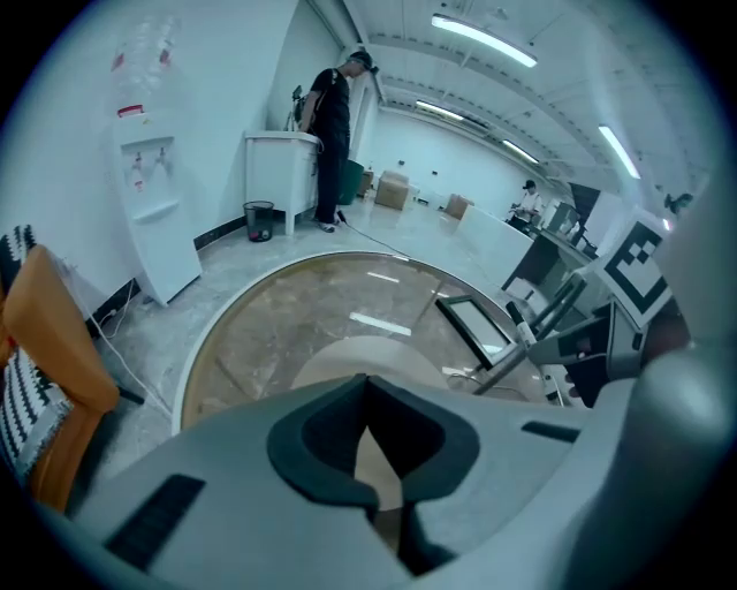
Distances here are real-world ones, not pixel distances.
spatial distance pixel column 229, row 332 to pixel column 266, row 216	1.24 m
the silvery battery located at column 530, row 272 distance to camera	no silvery battery in this image
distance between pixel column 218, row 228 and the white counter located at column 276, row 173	0.62 m
